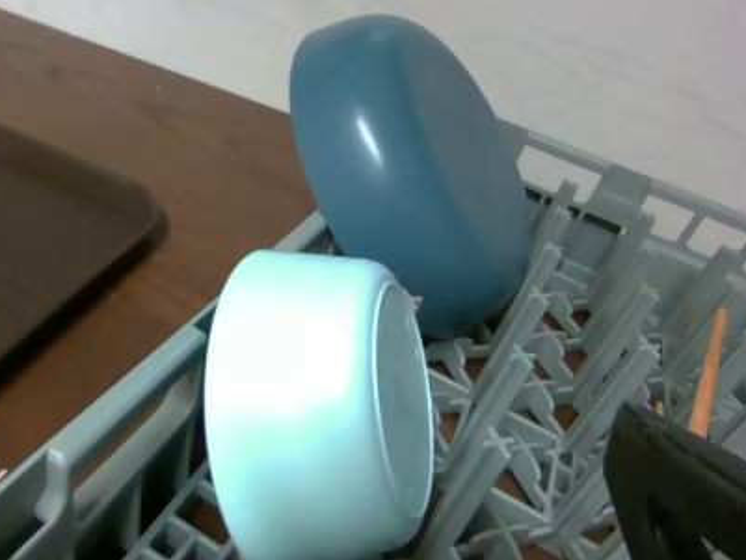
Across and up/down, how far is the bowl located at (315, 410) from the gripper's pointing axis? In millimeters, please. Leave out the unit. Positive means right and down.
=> [4, 43]
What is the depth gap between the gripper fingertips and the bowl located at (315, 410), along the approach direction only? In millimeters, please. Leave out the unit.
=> 63
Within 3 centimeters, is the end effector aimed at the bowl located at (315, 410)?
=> no
